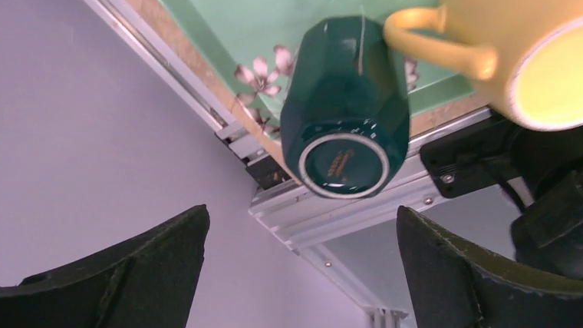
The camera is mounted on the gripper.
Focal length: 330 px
If you edit the photo so the dark green mug near (345,110) and the yellow mug near (541,28) trade places, would the dark green mug near (345,110) then be on the right or left of the yellow mug near (541,28)? Answer: right
Turn the image a quarter turn counterclockwise. Which of the dark green mug near (345,110) or the yellow mug near (541,28) would then be further right? Answer: the dark green mug
Sweeping the gripper from the image's left edge toward its right edge, which object does it meet first, the dark green mug near (345,110) or the yellow mug near (541,28)? Answer: the dark green mug
If y coordinates were measured upward from the bottom edge of the photo, which of the yellow mug near (541,28) or the dark green mug near (345,110) would have the larger y? Answer: the yellow mug
